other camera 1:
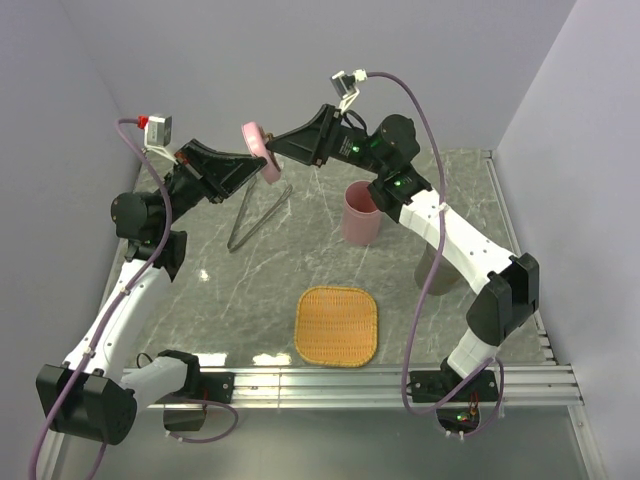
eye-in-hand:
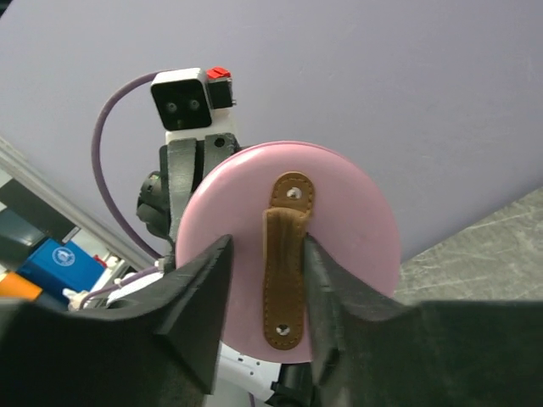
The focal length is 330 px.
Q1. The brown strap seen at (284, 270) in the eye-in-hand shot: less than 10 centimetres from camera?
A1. no

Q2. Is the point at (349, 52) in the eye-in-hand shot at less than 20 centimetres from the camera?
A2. no

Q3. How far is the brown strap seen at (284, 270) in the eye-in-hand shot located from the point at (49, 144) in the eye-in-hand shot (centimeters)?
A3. 74.0 centimetres

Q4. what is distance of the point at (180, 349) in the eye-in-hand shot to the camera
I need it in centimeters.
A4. 7.4 centimetres

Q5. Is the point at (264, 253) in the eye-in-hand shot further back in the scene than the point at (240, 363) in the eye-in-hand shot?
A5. no

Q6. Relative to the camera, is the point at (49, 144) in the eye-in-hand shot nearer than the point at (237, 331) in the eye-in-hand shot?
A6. no

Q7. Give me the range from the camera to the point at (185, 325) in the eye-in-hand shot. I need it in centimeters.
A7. 7.7 centimetres

